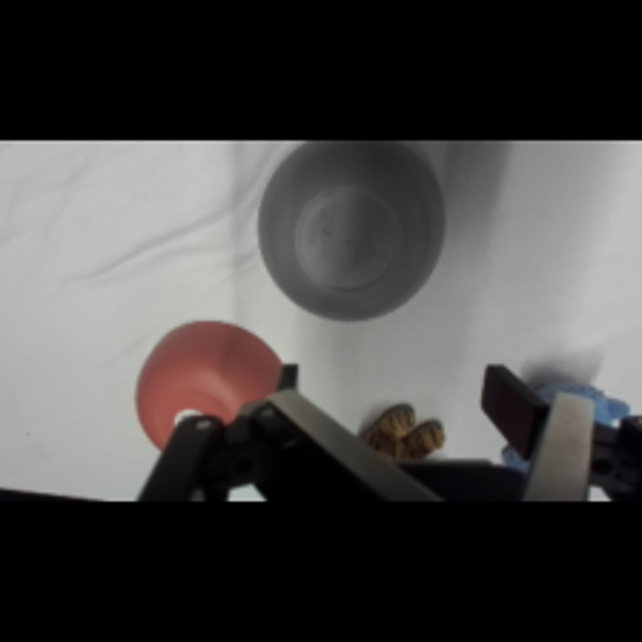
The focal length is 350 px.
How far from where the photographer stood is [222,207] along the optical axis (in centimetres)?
33.9

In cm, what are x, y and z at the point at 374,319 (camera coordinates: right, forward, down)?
(5.5, 36.7, -0.6)

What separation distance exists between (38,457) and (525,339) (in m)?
0.637

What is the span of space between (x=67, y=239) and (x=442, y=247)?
0.386 meters

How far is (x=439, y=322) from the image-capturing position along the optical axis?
1.188 ft

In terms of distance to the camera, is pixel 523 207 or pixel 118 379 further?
pixel 118 379

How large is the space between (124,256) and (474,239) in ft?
1.165

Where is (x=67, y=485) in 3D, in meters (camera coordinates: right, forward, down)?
(-0.363, 0.493, 0.229)

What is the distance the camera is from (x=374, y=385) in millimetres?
394

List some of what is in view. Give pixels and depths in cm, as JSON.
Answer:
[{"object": "grey bowl", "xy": [351, 230], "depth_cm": 27.6}]

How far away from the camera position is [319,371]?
15.52 inches

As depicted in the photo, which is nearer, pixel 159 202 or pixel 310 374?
pixel 159 202

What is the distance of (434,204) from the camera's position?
29.3 cm

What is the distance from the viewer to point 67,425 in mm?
454

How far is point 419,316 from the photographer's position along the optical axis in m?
0.362

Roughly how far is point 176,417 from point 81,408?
18.6cm

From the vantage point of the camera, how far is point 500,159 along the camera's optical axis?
30.5 cm

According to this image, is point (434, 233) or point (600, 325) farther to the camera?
point (600, 325)
